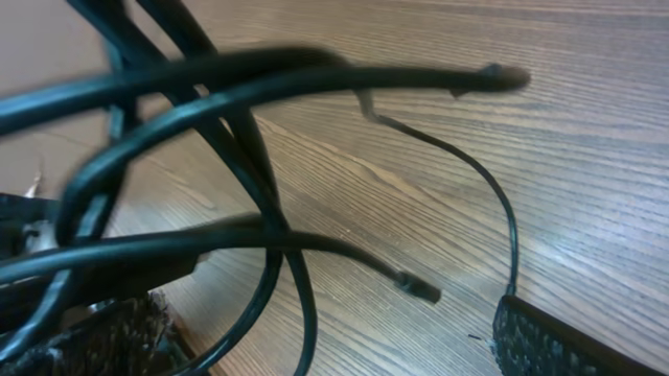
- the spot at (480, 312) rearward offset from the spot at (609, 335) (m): 0.05
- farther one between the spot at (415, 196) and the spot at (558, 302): spot at (415, 196)
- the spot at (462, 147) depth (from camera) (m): 0.36
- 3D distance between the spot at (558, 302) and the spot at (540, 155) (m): 0.13
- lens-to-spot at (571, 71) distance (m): 0.31
